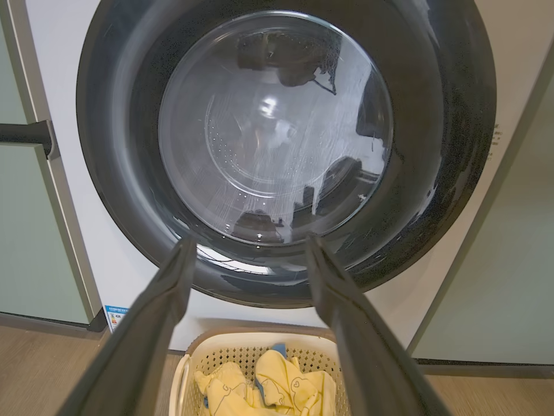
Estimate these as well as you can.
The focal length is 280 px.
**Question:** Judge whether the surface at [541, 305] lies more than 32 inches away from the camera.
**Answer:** No

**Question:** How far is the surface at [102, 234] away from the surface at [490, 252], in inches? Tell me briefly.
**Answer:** About 23.6 inches.

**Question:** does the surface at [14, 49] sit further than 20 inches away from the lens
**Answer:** No

